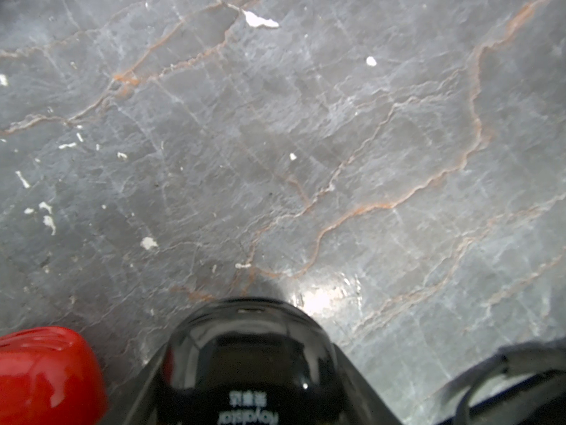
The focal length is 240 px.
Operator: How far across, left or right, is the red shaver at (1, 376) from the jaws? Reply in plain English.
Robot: From here, 7.0 centimeters left.
